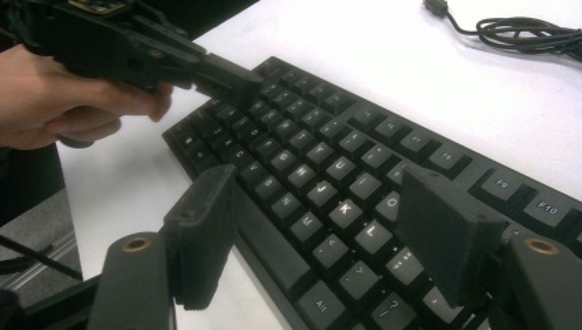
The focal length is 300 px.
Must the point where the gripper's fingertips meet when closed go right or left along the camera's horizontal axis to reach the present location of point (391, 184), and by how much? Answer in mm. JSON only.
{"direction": "right", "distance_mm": 45}

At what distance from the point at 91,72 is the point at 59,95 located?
2.5 cm

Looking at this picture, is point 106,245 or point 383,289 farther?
point 106,245

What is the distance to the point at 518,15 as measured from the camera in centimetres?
25.3

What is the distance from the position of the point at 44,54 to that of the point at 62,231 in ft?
4.390

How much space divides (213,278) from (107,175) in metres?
0.243

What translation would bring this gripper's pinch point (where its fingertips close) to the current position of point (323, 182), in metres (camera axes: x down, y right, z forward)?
(0.001, 0.010, 0.057)

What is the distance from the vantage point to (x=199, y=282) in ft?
0.225

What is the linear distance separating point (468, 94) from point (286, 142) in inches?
5.31

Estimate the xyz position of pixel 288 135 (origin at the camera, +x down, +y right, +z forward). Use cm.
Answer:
(-2.1, -0.1, 20.5)

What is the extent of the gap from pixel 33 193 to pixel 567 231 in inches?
59.78

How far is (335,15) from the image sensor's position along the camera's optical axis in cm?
34.6

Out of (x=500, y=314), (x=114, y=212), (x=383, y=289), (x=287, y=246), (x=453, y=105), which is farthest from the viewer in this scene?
(x=114, y=212)

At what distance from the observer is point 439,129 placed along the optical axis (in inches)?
7.78

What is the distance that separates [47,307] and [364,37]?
312mm

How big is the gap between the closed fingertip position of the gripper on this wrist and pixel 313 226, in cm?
4.7

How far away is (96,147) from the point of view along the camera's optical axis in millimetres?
303

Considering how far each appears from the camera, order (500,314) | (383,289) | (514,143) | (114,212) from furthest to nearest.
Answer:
(114,212) → (514,143) → (383,289) → (500,314)

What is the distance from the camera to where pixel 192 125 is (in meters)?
0.251

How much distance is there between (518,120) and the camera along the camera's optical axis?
0.609 feet

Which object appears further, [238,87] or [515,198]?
[238,87]

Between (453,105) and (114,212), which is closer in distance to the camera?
(453,105)

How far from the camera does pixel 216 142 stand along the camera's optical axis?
226mm

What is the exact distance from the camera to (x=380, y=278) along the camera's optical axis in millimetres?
131

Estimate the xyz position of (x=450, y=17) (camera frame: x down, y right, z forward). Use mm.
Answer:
(-134, 145, 266)

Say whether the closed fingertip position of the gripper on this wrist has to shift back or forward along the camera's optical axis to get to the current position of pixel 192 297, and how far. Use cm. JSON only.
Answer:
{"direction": "back", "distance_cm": 4.3}

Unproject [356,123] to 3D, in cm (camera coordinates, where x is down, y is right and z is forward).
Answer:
(-2.8, 4.3, 19.3)
